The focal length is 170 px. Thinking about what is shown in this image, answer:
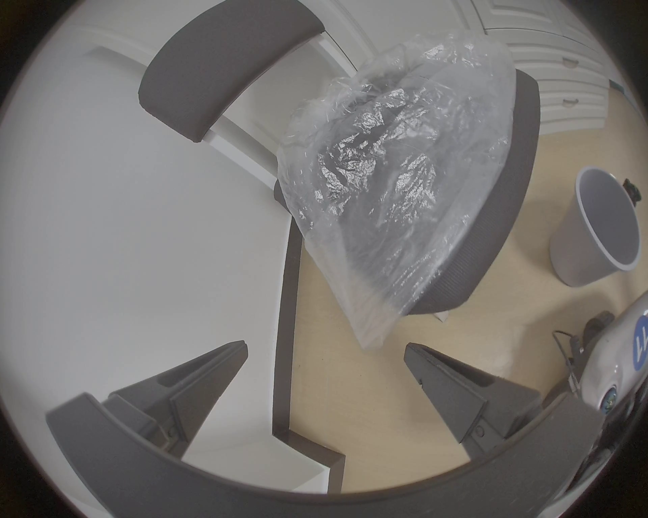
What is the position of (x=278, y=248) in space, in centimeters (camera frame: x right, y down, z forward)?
(-20.9, -5.2, 80.1)

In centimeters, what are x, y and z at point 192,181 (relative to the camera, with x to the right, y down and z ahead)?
(-47.8, -28.6, 51.2)

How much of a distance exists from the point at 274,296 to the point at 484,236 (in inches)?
28.54

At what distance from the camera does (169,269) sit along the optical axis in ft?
1.355

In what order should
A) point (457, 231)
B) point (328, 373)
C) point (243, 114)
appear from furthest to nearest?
point (328, 373) → point (243, 114) → point (457, 231)

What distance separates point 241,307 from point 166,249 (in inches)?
12.54

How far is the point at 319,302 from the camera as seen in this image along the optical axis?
71.7 centimetres

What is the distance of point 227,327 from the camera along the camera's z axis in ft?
1.722

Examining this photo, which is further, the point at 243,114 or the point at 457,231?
the point at 243,114

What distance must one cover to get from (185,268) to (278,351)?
47.3cm

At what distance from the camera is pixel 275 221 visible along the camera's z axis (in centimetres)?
82.3

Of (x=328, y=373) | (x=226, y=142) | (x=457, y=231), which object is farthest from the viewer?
(x=328, y=373)

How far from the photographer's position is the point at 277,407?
1.852ft

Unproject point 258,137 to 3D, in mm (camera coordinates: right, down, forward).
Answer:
(-228, -426, 512)

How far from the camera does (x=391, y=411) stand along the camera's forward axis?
1.313 feet

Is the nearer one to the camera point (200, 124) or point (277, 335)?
point (200, 124)

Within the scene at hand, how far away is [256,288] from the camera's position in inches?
25.94

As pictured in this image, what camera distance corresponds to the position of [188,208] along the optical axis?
1.616 feet

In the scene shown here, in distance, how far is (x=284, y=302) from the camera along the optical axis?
2.458 feet

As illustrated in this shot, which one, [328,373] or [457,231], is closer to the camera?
[457,231]

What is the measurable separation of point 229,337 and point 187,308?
16.9 cm

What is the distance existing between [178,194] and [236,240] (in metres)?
0.273

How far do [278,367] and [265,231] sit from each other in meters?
0.584
